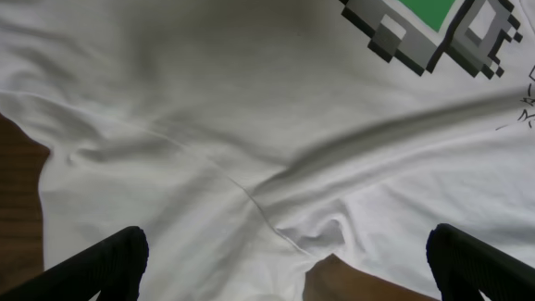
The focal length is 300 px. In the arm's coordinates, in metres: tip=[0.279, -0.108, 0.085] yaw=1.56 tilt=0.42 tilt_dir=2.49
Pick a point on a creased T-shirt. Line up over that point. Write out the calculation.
Creased T-shirt: pixel (284, 114)
Where the gripper would land: (247, 170)
Offset right in the picture: about 0.024 m
Offset up in the picture: about 0.034 m
Picture right, in the arm's axes = (cos(yaw), sin(yaw)) = (cos(1.56), sin(1.56)) = (0.011, 1.000)
Picture up, in the arm's axes = (-sin(yaw), cos(yaw)) = (-1.000, 0.011)
Move = offset right * picture right + offset up * picture up = 0.024 * (0.011, 1.000) + 0.034 * (-1.000, 0.011) = (-0.034, 0.024) m
New position = tip + move = (0.279, -0.108) + (-0.034, 0.024) = (0.245, -0.084) m
Distance to move = sqrt((-0.034)^2 + 0.024^2) = 0.042 m
Lined up to begin with (within 0.02 m)? 0.042 >= 0.02, so no
